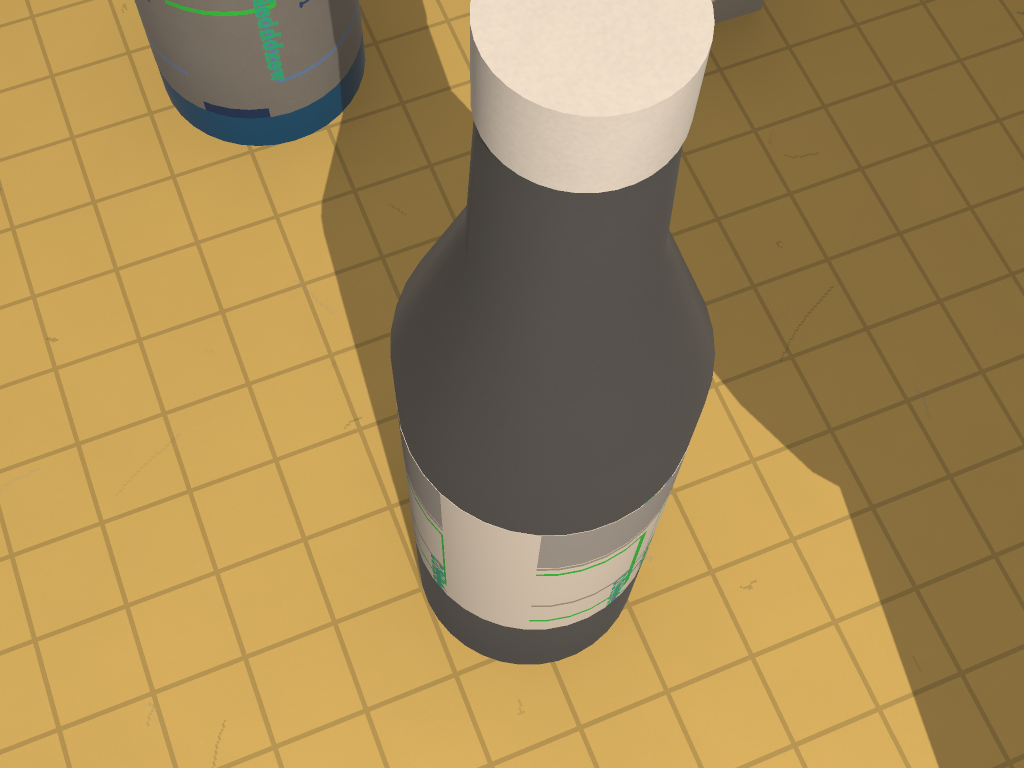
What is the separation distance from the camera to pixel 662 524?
0.383m

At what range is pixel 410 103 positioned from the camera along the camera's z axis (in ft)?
1.437

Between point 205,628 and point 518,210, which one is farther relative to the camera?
point 205,628

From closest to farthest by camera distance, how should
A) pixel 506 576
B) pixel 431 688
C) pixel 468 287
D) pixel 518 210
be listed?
pixel 518 210 < pixel 468 287 < pixel 506 576 < pixel 431 688

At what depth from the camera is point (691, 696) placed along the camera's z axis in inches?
14.32

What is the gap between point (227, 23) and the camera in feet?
1.231

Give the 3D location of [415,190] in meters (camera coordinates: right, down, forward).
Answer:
(-0.030, -0.060, 0.425)

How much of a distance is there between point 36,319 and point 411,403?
20.3cm

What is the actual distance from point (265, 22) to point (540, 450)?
19.8 centimetres

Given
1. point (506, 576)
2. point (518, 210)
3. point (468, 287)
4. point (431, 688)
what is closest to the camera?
point (518, 210)

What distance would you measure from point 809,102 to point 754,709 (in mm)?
197

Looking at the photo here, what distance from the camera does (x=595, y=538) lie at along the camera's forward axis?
26.7cm

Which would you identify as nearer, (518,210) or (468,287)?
(518,210)

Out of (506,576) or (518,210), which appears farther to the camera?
(506,576)

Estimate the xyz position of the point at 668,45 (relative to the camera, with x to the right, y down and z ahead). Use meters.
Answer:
(0.019, -0.041, 0.165)

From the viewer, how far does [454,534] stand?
28.1 centimetres

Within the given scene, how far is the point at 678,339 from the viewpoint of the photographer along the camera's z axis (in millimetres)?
228

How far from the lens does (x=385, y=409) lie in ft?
1.296

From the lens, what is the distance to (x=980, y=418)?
1.307 feet

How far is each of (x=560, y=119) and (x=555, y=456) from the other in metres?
0.082

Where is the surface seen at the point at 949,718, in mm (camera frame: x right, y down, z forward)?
(116, 89, 363)

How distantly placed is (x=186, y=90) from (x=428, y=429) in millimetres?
214

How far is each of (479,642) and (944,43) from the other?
0.837 ft
